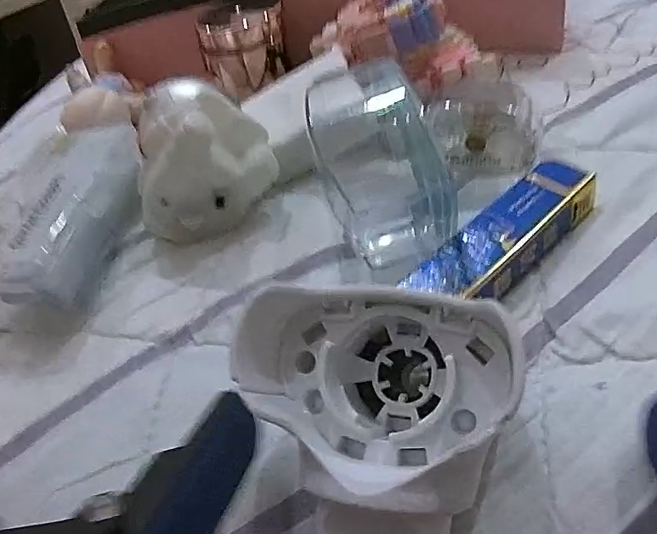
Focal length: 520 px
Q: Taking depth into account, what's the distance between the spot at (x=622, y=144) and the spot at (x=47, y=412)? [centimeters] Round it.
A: Approx. 24 cm
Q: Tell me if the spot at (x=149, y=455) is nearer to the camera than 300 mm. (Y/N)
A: Y
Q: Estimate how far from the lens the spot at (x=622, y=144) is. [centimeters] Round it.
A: Approx. 18 cm
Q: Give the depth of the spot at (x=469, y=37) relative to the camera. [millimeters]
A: Approx. 250 mm
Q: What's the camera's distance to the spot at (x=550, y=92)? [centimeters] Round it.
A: Approx. 22 cm
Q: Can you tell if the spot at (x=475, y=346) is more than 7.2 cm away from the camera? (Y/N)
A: Y
